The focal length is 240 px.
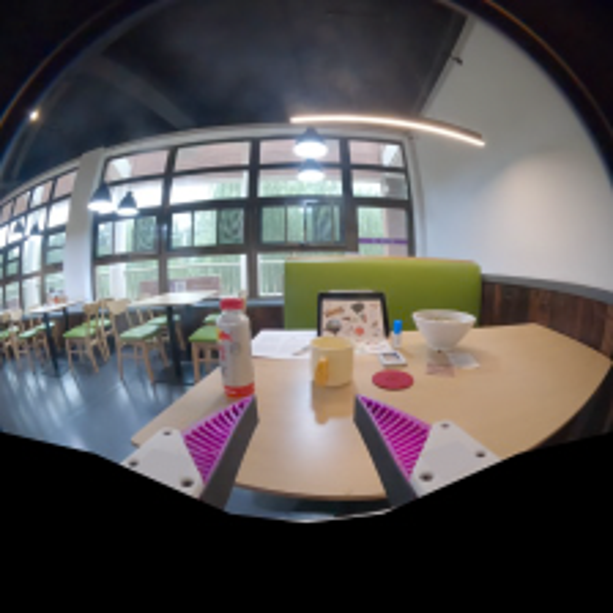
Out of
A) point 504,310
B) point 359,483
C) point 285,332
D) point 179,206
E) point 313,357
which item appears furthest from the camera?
point 179,206

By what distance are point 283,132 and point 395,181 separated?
181.6 centimetres

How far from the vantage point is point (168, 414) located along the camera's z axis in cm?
32.5

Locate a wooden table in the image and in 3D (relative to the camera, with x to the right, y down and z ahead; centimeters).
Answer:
[316, 444], at (1.1, 19.2, 28.9)

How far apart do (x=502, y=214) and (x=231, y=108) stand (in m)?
3.365

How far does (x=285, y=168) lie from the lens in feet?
9.851

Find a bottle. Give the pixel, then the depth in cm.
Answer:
(236,343), 39.4 cm

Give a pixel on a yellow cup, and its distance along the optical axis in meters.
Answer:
[332,359], 0.456 meters

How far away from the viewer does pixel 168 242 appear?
294.5cm

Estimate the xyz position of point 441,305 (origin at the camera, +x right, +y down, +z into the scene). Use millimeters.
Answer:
(845, 0, 1342)

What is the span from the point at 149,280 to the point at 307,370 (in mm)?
3424

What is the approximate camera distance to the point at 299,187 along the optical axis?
3.085 metres

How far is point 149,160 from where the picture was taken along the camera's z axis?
2.593 meters

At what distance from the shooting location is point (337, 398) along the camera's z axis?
0.418 m

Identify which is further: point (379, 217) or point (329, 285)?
point (379, 217)

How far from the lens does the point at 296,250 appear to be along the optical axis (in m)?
3.218

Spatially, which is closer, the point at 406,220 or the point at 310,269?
the point at 310,269

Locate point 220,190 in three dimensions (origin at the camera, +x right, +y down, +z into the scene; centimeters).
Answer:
(-125.9, -165.0, 298.6)

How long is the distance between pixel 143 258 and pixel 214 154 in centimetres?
188.3

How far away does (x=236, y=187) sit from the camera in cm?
301.0
